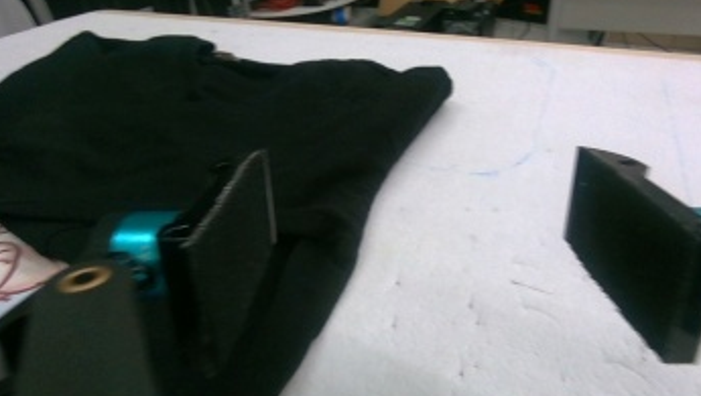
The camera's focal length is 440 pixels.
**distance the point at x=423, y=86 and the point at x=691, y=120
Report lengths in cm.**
15.9 centimeters or so.

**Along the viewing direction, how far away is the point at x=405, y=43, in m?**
0.390 meters, roughly.

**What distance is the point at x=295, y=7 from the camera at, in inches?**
Roughly 105.7 inches.

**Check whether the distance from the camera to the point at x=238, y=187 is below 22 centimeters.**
yep

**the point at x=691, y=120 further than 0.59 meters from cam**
nope

